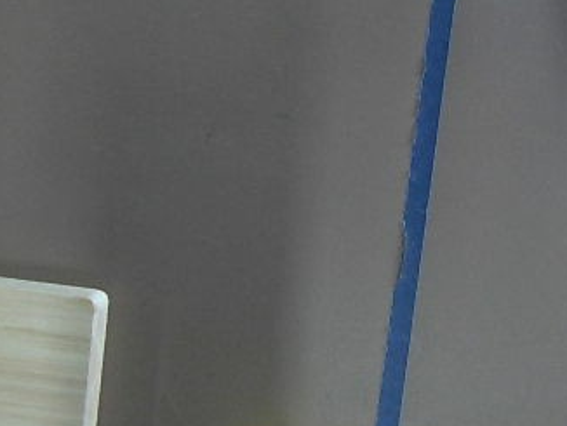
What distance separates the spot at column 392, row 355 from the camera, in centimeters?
36.4cm
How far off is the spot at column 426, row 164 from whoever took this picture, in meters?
0.352m
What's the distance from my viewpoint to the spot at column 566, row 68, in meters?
0.338m
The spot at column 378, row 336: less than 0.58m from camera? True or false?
True
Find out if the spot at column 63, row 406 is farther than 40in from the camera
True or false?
False
